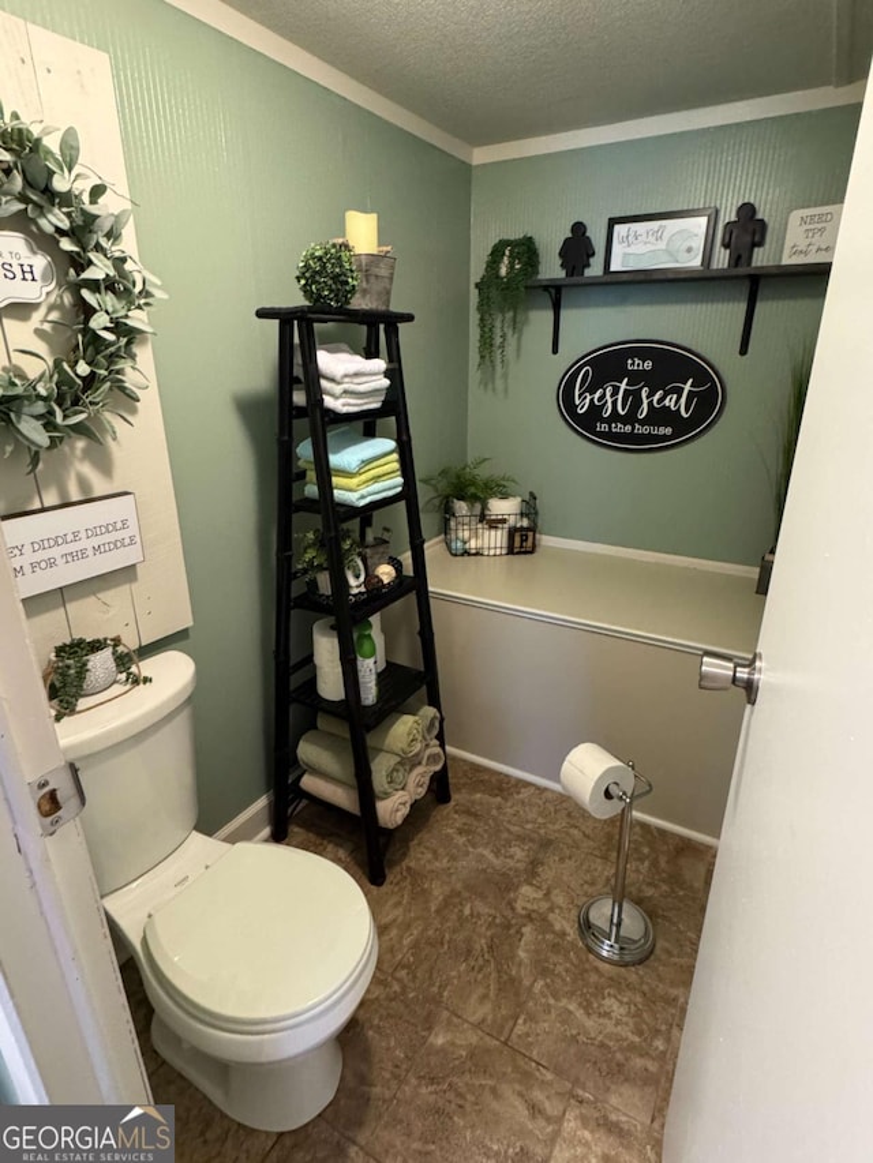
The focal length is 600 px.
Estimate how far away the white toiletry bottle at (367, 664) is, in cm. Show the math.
Endpoints: (363, 622), (371, 706)
Actual size ≈ 23.7 cm
Size in the image = √((371 - 363)² + (706 - 622)²) = 84 px
Distance from the camera = focal length × actual size / size in the image = 600 × 23.7 / 84 = 169.3 cm
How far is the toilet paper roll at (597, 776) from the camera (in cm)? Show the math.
Endpoints: (567, 754), (628, 802)
Actual size ≈ 18.3 cm
Size in the image = √((628 - 567)² + (802 - 754)²) = 78 px
Distance from the camera = focal length × actual size / size in the image = 600 × 18.3 / 78 = 140.8 cm
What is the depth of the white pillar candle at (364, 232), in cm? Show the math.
Endpoints: (361, 211), (361, 254)
Actual size ≈ 10.6 cm
Size in the image = 254 - 211 = 43 px
Distance from the camera = focal length × actual size / size in the image = 600 × 10.6 / 43 = 147.9 cm
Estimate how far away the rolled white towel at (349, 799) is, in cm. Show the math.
Endpoints: (299, 787), (411, 809)
Actual size ≈ 32.9 cm
Size in the image = √((411 - 299)² + (809 - 787)²) = 114 px
Distance from the camera = focal length × actual size / size in the image = 600 × 32.9 / 114 = 173.2 cm
